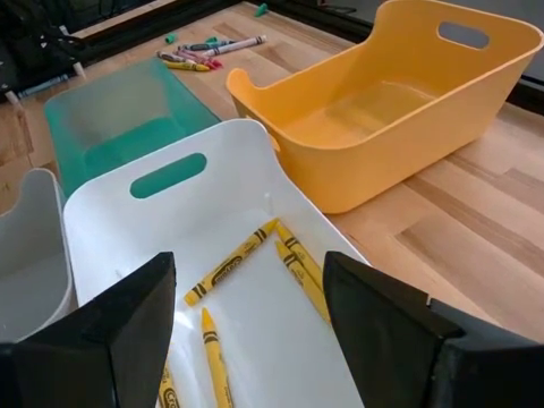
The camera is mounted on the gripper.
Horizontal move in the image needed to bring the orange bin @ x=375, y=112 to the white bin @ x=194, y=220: left.
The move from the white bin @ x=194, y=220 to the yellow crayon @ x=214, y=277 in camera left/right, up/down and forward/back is 1.6 centimeters right, 3.9 centimeters down and 2.8 centimeters back.
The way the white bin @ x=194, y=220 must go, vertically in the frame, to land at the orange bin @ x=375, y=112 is up.
